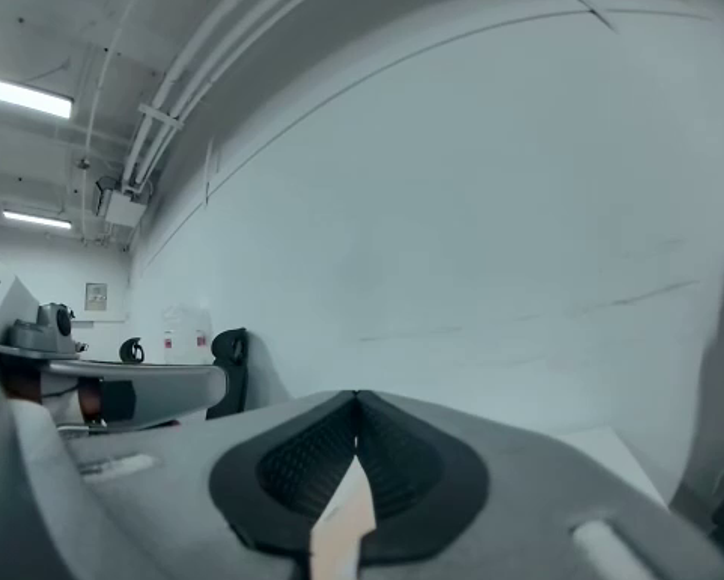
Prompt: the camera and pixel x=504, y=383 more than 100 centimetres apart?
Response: No

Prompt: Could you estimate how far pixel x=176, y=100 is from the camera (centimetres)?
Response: 104.1 centimetres

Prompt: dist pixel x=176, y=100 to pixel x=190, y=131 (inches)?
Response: 52.8 inches

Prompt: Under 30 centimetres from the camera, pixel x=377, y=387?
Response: No

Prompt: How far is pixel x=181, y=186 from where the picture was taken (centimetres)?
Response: 186.1 centimetres

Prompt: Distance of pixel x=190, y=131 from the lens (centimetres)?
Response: 199.9 centimetres

